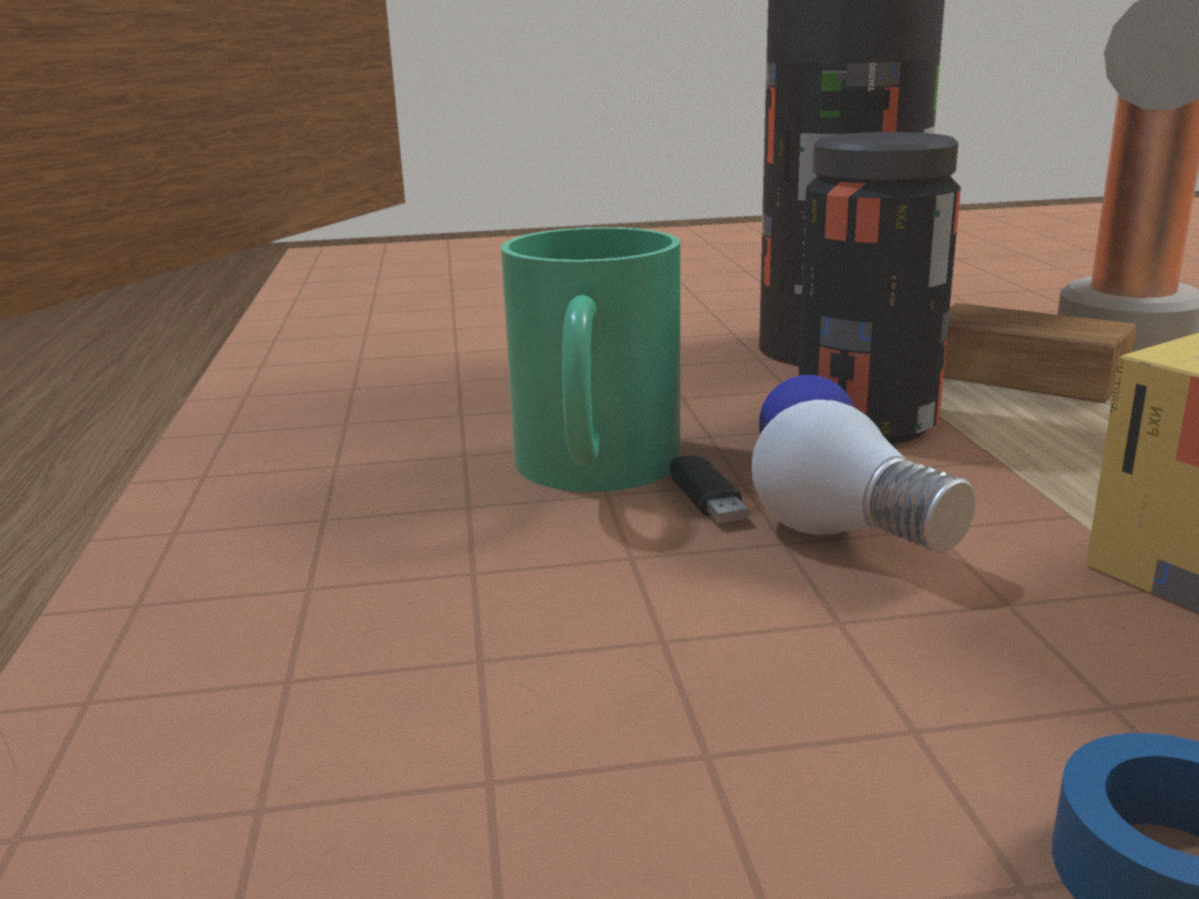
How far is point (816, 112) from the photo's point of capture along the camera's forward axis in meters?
0.527

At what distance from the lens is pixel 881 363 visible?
1.472 feet

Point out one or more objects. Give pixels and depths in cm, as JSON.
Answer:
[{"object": "jar", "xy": [881, 273], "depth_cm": 43.5}, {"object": "bulb", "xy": [854, 479], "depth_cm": 35.4}]

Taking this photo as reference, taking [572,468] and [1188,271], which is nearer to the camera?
[572,468]

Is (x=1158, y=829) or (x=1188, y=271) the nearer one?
(x=1158, y=829)

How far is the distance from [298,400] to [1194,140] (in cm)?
47.0

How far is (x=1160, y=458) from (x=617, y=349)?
189 millimetres

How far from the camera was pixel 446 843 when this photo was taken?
24.5 cm

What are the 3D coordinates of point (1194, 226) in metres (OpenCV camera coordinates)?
(0.515, -0.193, 0.920)

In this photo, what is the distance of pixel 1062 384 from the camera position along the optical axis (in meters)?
0.517

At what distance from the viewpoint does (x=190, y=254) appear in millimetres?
4200

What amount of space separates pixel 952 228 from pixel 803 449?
0.142m

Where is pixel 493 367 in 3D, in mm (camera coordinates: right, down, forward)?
(-60, -46, 595)

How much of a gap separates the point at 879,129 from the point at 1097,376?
0.159 m

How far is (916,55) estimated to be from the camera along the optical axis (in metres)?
0.517

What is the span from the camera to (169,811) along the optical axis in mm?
259

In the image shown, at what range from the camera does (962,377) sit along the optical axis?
0.546 metres

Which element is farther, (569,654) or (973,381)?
(973,381)
